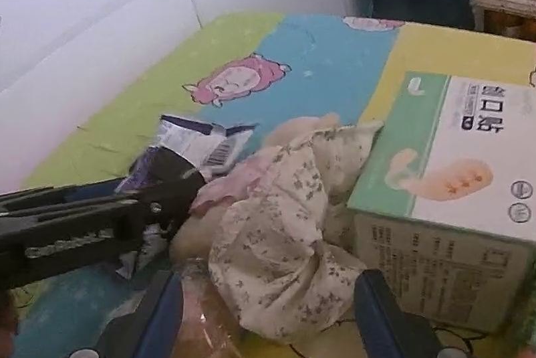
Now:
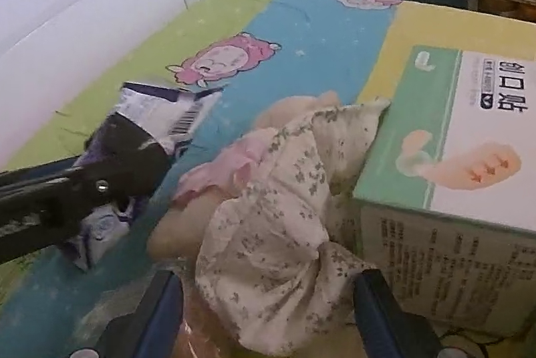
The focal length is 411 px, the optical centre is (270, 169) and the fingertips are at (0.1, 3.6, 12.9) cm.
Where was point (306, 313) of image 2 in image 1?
[299, 303]
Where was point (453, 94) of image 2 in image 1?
[438, 117]
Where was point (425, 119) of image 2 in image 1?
[412, 139]
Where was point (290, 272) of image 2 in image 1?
[289, 266]
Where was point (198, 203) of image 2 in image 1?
[215, 211]
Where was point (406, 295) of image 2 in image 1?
[397, 294]
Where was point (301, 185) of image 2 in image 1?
[299, 191]
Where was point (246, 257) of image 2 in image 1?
[251, 249]
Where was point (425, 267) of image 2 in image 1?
[411, 268]
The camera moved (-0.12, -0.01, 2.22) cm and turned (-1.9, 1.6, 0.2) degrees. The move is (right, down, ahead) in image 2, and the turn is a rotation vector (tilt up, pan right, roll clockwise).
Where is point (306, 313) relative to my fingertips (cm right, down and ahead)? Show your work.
In image 1: (299, 303)
Lens distortion: small
Corrected for the turn = (299, 303) rotated by (1.9, -1.6, -0.2) degrees = (288, 288)
Parallax in y = 288 - 313 = -25 px
Pixels from centre = 288 - 169 = 119 px
Depth = (focal length · move down - pixels from centre · move ahead) / parallax = (411 · (-0.01) - 119 · 2.22) / (-25) = (-4.11 - 264.18) / (-25) = -268.29 / (-25) = 10.7 cm
Right of the camera ≈ 1.0 cm
Down from the camera ≈ 3.9 cm
From the fingertips = (right, down, depth) - fingertips = (1.0, 3.9, 10.7) - (0.1, 3.6, 12.9) = (0.9, 0.3, -2.2) cm
Between the fingers? yes
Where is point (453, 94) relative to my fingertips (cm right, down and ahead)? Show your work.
In image 1: (438, 117)
Lens distortion: significant, but it mostly cancels in the depth
Corrected for the turn = (438, 117) rotated by (1.9, -1.6, -0.2) degrees = (425, 103)
Parallax in x = 425 - 453 = -28 px
Pixels from centre = 425 - 270 = 155 px
Depth = (focal length · move right - pixels from centre · move ahead) / parallax = (411 · (-0.12) - 155 · 2.22) / (-28) = (-49.32 - 344.1) / (-28) = -393.42 / (-28) = 14.1 cm
Right of the camera ≈ 6.8 cm
Down from the camera ≈ -2.8 cm
From the fingertips = (right, down, depth) - fingertips = (6.8, -2.8, 14.1) - (0.1, 3.6, 12.9) = (6.7, -6.4, 1.2) cm
Between the fingers? no
